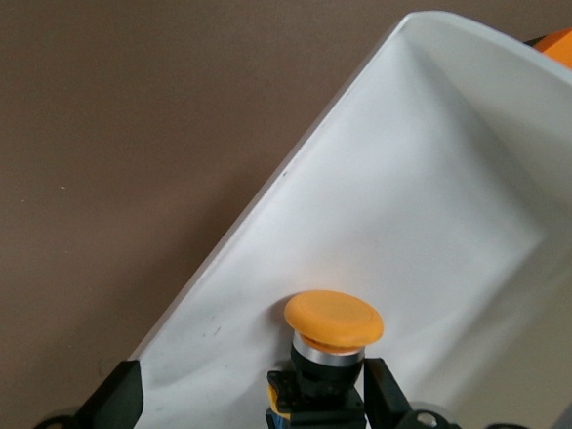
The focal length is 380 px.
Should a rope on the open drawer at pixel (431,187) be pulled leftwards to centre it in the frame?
Yes.
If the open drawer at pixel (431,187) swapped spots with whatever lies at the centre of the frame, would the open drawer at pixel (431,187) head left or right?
Left.
